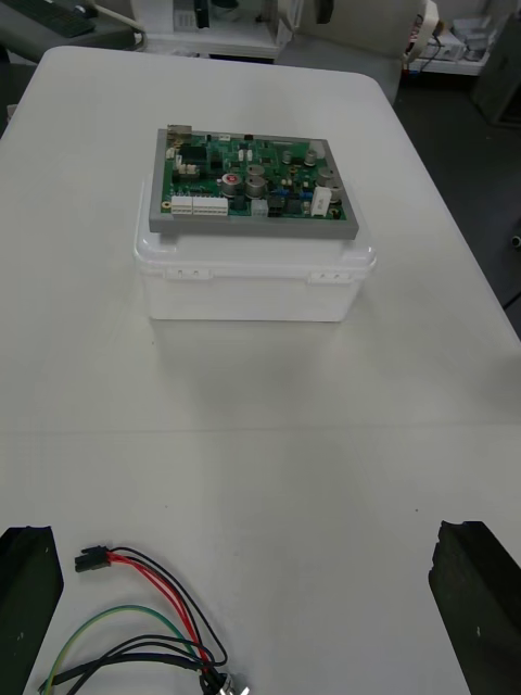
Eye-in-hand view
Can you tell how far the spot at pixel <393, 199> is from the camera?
69.3 cm
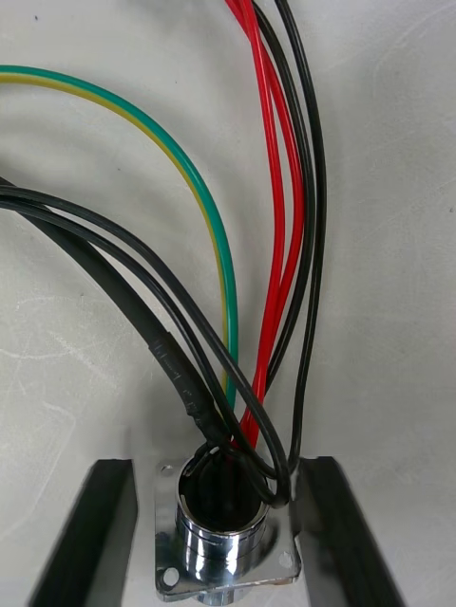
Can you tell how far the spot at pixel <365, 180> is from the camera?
9.4 cm
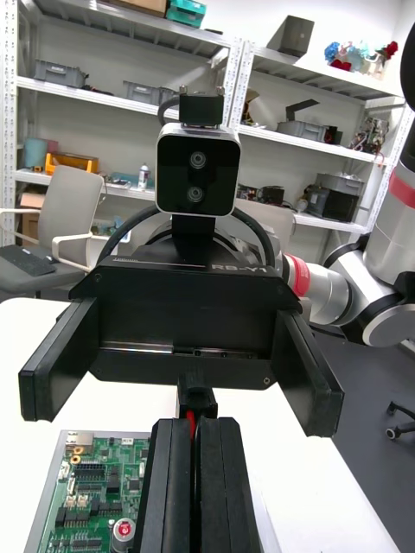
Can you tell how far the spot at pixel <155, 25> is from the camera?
198.1 cm
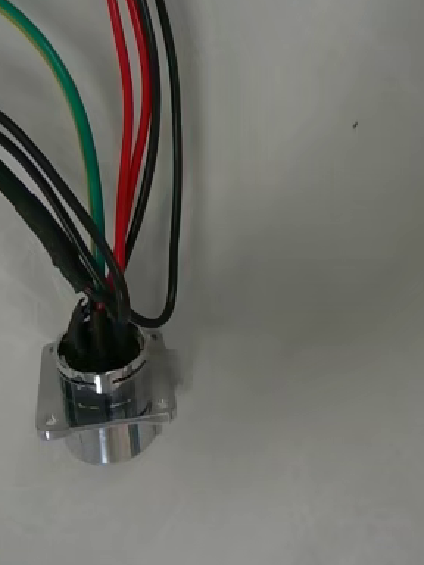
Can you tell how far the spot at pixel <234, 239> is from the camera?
15.5 cm
